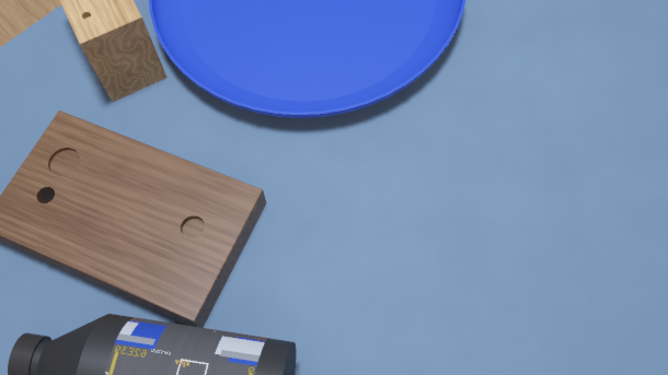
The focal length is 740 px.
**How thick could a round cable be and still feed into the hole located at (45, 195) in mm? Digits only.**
13

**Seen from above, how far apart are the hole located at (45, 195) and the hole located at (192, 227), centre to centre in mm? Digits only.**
107

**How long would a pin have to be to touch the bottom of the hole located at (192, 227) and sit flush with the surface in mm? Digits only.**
5

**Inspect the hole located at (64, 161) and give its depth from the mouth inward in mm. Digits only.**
4

